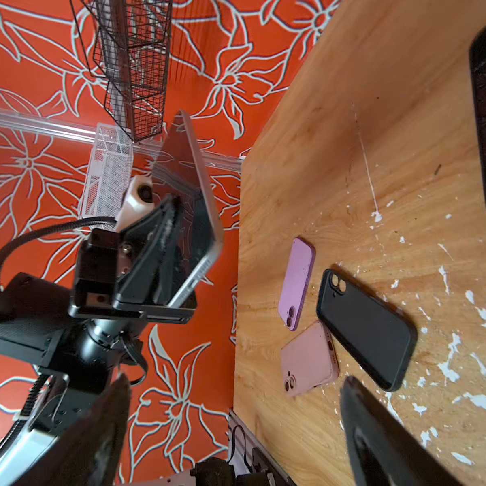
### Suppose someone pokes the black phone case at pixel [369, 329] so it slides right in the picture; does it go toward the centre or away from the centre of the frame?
away from the centre

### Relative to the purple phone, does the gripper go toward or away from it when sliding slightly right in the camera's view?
toward

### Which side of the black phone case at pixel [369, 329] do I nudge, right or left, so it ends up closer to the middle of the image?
right

